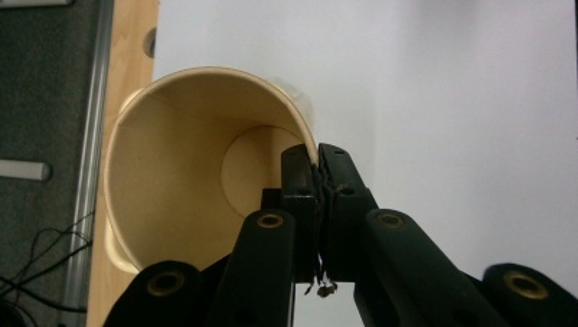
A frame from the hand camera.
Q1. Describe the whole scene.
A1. A black gripper with brass-colored round fittings reaches in from the bottom and meets the rim of an open, empty cream-colored cup. Behind them is a plain white surface with a wooden strip along its left side. Further left is a dark floor with a metal bar and some loose black cables.

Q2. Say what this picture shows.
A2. A black gripper is at the rim of an empty cream-colored cup, seen from above.

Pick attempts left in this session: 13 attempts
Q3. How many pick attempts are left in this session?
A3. There are 13 attempts left.

Q4. Is the surface at <140, 149> nearer to the point the photo was taken from than the surface at <64, 7>? Write 1 for yes and 0 for no.
A4. 1

Q5. What depth does the camera see the cup at <185, 176> at?
A5. 17.1 cm

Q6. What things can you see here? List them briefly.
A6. There is a cream-colored cup, a black gripper, a white surface, a strip of wood, dark flooring and some black cables.

Q7. The surface at <41, 291> and the surface at <310, 196>: which of them is farther from the lens?
A7. the surface at <41, 291>

